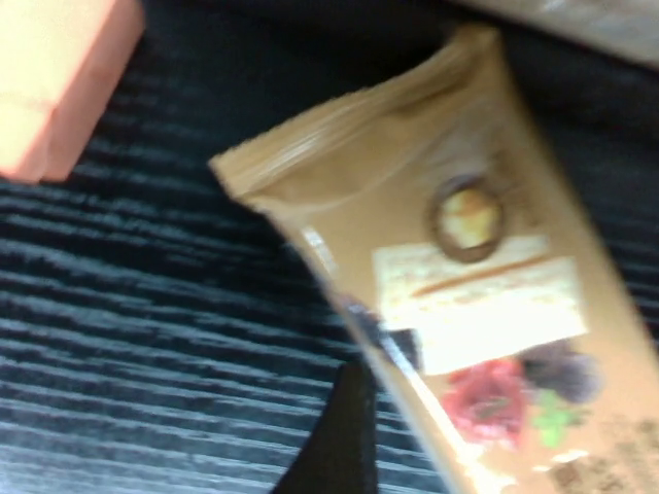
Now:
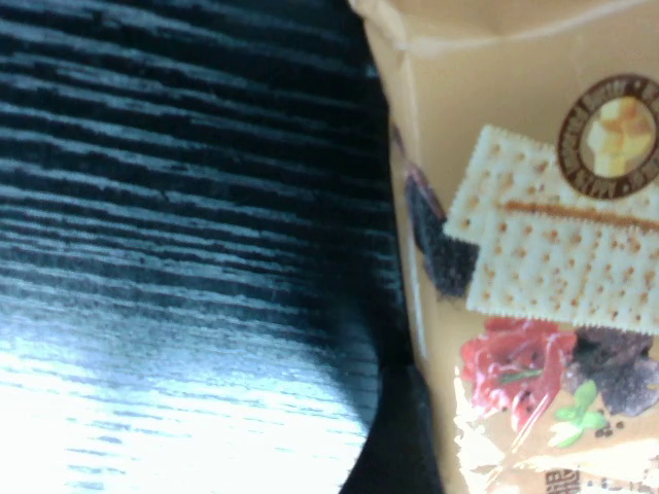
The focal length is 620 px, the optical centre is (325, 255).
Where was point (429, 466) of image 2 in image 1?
on the gripper
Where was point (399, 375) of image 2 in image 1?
on the gripper
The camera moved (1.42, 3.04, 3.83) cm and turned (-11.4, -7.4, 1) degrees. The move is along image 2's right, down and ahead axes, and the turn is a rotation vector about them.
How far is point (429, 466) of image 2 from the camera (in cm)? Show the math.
Same point in image 1: it moves with the camera, so can't triangulate
Estimated depth ~ 7.8 cm
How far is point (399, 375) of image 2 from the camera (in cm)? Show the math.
Same point in image 1: it moves with the camera, so can't triangulate
Estimated depth ~ 10.4 cm
